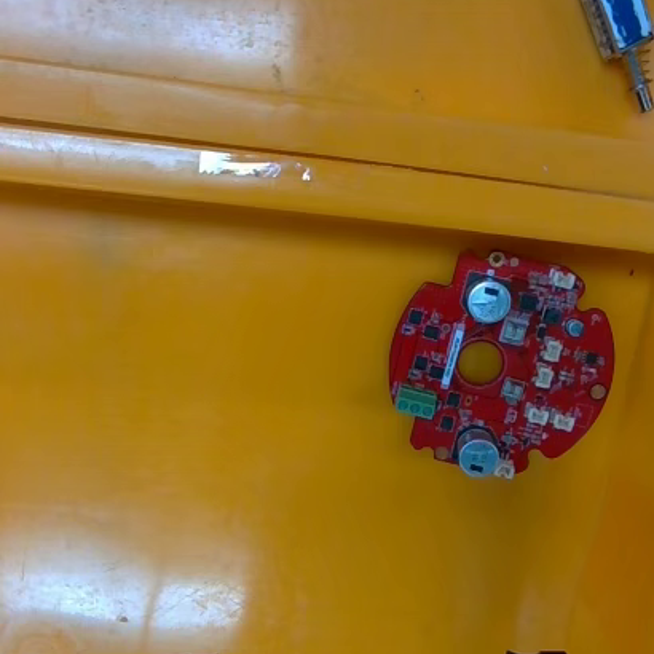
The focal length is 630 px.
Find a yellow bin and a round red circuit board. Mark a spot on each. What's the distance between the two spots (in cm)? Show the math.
Yellow bin: pixel (219, 179), depth ≈ 17.5 cm
Round red circuit board: pixel (557, 370), depth ≈ 25.5 cm
Offset in the image plane ≈ 13.0 cm
Depth offset = 25.5 - 17.5 = 8.0 cm
Straight-line distance = √(offset in the image plane² + depth offset²) = √(13.0² + 8.0²) = 15.3 cm
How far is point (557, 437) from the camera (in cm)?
26.3
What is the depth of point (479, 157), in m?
0.178
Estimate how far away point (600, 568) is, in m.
0.288
